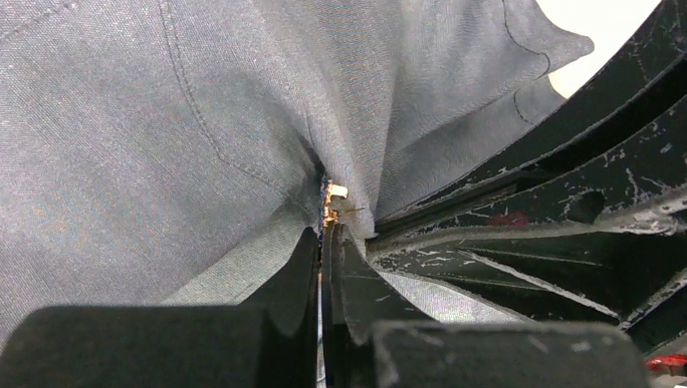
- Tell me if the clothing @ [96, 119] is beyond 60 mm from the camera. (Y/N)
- Y
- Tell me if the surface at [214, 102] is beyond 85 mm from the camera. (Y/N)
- Y
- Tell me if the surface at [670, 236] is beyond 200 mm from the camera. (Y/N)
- N
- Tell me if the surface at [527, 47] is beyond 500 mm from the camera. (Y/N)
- N
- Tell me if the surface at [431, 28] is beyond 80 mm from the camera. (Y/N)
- Y
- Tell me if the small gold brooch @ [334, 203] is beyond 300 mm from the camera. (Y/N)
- N
